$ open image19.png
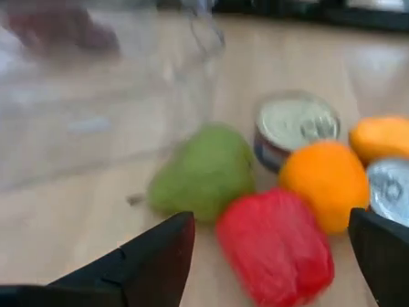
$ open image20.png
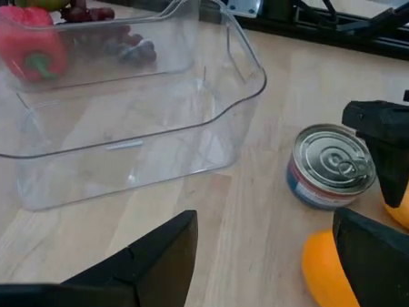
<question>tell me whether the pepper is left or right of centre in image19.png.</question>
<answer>right</answer>
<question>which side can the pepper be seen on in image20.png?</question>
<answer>left</answer>
